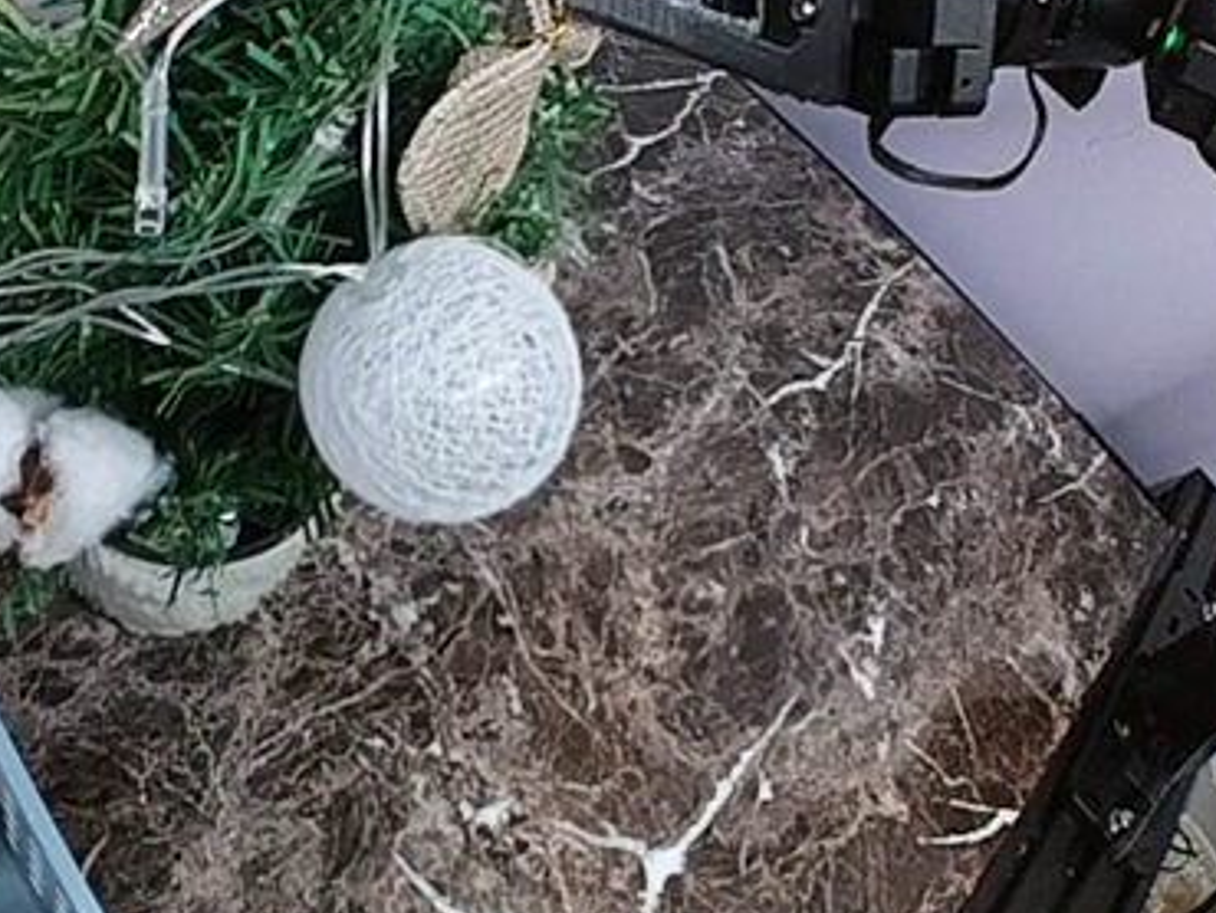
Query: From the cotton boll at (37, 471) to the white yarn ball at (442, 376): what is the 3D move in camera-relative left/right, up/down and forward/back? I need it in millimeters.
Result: 83 millimeters to the right / 17 millimeters up / 21 millimeters back.
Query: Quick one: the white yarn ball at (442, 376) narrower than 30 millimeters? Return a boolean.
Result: False
